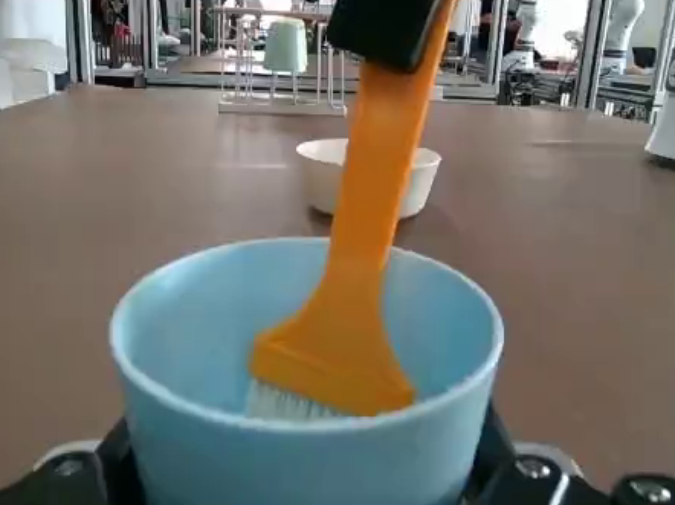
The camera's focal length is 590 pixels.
the brush camera distance:
141 millimeters.
the blue cup distance from lens:
92 millimeters.
the brush left/right from fingers:
Right: 2 millimeters.
